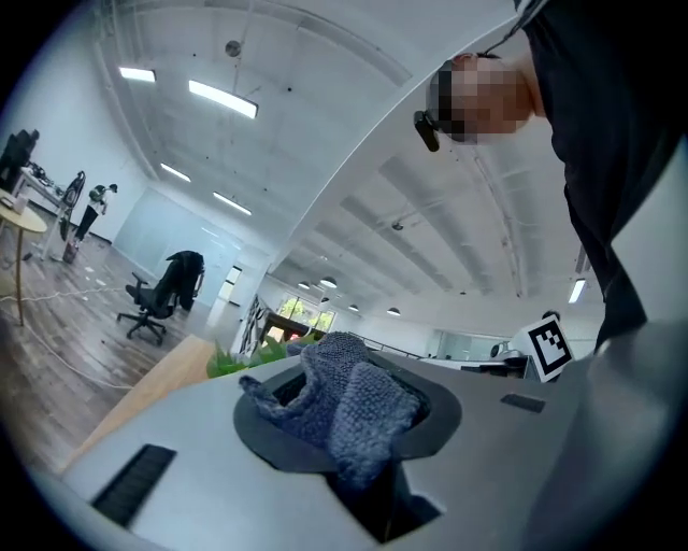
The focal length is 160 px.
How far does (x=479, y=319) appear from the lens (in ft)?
15.184

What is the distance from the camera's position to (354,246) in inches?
205.13

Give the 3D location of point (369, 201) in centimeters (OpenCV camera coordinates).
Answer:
(56.7, -159.0, 336.2)

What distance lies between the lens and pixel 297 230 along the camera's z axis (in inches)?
95.57

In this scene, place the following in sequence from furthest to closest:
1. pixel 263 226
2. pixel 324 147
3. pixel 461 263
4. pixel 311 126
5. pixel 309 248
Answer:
pixel 309 248 → pixel 263 226 → pixel 461 263 → pixel 324 147 → pixel 311 126

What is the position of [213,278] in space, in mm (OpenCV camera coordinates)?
(-3925, 118, 4155)

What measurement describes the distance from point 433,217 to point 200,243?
621.9cm

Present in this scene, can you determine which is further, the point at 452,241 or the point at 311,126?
the point at 452,241

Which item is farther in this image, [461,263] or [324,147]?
[461,263]

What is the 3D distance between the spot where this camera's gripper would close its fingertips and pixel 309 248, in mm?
6127

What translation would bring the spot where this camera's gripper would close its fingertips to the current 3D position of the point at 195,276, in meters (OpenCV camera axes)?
(-1.699, -0.033, 1.369)

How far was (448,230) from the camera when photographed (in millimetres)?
3141

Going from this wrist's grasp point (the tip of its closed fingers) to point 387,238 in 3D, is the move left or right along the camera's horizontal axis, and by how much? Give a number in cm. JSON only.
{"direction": "right", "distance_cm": 115.4}

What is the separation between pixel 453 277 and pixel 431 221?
112.01 inches

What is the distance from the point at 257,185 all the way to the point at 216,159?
4.566ft

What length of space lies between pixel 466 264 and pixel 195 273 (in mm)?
5430

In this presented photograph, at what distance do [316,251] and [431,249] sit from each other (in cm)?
397.1

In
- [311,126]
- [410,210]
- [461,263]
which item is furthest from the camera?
[461,263]

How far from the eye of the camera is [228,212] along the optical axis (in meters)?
4.289

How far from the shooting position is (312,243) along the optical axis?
5.724 metres

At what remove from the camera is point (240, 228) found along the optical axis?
4592 mm

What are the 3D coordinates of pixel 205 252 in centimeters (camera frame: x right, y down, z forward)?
(-415.1, -66.3, 403.7)

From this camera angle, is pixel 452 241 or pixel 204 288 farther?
pixel 204 288

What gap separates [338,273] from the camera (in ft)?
22.459

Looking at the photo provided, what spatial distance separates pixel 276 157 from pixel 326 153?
1.214 m

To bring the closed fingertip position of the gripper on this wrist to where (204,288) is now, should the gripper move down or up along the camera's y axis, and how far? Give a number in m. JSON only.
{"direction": "down", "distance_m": 0.382}

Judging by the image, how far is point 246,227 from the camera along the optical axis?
4.639m
